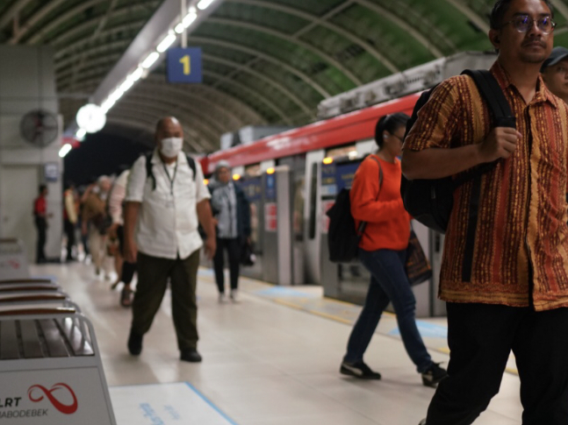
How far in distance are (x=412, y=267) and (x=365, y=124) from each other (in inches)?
216

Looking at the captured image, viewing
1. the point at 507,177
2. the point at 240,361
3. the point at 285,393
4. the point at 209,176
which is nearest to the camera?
the point at 507,177

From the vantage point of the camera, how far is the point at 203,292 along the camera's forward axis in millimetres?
13396

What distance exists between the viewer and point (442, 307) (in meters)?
9.77

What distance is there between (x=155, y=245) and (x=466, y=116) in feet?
13.3

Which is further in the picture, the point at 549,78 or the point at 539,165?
the point at 549,78

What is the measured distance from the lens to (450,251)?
305cm

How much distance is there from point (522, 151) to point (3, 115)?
20303 millimetres

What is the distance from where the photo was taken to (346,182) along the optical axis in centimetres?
1138

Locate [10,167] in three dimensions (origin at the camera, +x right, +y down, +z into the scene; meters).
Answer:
(-6.40, -1.04, 21.98)

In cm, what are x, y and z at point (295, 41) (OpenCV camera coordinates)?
(40, -587, 3224)

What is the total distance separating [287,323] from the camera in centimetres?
930

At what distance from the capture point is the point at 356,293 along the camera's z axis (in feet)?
36.4

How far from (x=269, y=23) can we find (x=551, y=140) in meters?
30.2

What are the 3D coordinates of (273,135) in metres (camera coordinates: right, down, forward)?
(-0.20, -1.44, 17.51)

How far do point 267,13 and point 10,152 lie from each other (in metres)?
12.8

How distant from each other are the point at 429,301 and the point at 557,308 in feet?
22.7

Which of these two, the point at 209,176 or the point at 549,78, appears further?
the point at 209,176

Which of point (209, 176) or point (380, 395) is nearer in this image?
point (380, 395)

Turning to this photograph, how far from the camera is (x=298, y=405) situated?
5271mm

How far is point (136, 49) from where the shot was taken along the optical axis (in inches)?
820

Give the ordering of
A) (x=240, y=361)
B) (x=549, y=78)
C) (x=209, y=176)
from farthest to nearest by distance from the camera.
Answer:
1. (x=209, y=176)
2. (x=240, y=361)
3. (x=549, y=78)

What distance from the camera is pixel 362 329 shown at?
6.06 metres
